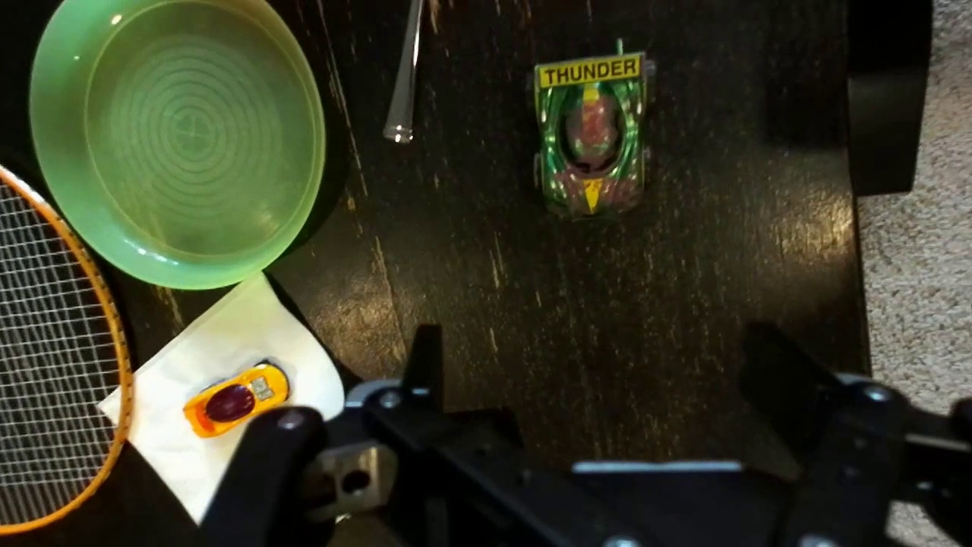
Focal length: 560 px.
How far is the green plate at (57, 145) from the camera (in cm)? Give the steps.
Physical span: about 18.4 cm
Edge pixels: (33, 145), (332, 145)
Apparent span = 332 - 33 = 299 px
Distance = focal length * physical span / apparent span = 560 * 18.4 / 299 = 34.5 cm
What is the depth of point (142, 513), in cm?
41.6
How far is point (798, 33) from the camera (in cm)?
28.3
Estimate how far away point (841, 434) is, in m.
0.095
